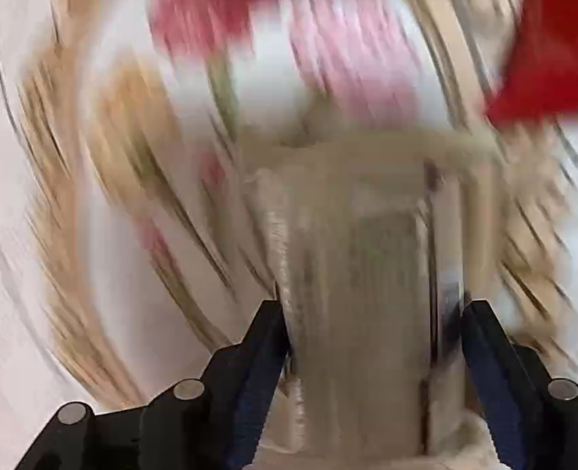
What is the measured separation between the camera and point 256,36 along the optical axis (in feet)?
0.37

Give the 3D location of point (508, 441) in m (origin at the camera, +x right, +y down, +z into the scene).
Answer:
(0.039, 0.041, 0.064)

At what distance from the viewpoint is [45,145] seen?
15.2 cm

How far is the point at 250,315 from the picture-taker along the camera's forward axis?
5.15 inches

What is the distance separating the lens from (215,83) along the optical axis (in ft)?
0.39

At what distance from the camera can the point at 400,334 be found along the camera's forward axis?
0.10 m

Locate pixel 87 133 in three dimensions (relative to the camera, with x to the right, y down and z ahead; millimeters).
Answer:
(-77, -35, 139)

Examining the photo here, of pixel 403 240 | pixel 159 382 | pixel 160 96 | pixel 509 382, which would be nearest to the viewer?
pixel 509 382

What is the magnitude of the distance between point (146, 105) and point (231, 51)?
0.112 ft

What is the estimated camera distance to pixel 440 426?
104 mm

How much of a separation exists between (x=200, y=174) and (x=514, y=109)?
94 millimetres

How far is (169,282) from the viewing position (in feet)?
0.45

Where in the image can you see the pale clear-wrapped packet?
[364, 276]

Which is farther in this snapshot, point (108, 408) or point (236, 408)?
point (108, 408)

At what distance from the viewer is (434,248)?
0.10 meters

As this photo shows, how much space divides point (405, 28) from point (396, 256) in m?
0.06

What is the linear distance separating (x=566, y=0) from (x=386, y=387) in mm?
114

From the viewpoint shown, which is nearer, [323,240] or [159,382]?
[323,240]
